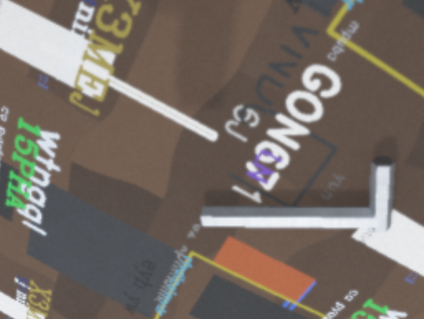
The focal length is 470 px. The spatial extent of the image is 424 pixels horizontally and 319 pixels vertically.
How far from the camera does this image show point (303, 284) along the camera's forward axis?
0.571 ft

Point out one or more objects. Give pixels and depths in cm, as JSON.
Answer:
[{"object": "hex key", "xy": [317, 213], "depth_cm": 15.0}]

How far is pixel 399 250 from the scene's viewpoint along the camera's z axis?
155mm

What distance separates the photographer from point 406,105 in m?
0.129

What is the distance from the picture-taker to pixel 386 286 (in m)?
0.164

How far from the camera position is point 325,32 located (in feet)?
0.413

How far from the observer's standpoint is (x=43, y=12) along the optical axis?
14.5 centimetres
